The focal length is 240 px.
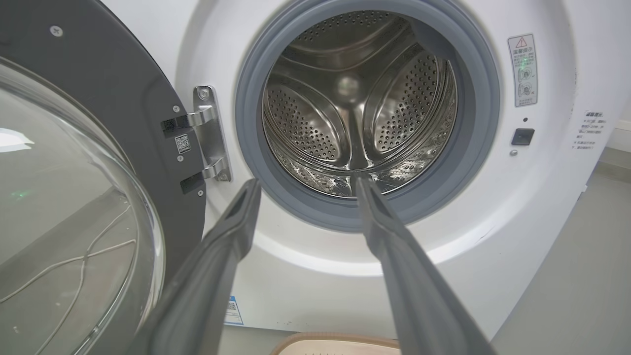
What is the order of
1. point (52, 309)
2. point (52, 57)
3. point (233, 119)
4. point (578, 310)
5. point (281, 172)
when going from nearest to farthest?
point (52, 57)
point (52, 309)
point (233, 119)
point (281, 172)
point (578, 310)

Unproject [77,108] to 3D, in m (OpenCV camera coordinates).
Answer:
(-0.191, -0.051, 0.191)

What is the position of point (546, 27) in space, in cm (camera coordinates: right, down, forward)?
(24.9, -15.3, 24.4)

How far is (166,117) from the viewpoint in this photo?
265 millimetres

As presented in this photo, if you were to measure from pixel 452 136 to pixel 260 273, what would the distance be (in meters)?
0.400

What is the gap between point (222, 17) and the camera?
0.278 metres

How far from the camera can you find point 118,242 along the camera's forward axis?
250mm

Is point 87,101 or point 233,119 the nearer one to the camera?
point 87,101

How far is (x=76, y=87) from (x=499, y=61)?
415 millimetres

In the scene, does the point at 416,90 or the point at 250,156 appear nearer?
the point at 250,156

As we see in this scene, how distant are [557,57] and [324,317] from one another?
1.799 ft

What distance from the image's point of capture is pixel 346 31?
0.593 m

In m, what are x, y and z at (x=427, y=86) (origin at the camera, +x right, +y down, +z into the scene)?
(0.314, -0.232, 0.661)

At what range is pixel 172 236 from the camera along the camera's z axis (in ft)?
0.969

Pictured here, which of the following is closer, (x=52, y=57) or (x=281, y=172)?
(x=52, y=57)

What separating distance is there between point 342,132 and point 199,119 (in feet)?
1.600

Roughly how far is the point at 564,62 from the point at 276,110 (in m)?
0.596

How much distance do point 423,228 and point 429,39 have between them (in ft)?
0.899

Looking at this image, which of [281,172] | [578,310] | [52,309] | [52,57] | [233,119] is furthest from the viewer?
[578,310]

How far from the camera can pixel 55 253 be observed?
0.214m

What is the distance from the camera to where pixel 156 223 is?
0.639ft

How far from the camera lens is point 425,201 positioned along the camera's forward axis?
36.3 centimetres

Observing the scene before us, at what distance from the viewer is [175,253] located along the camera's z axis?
303 millimetres
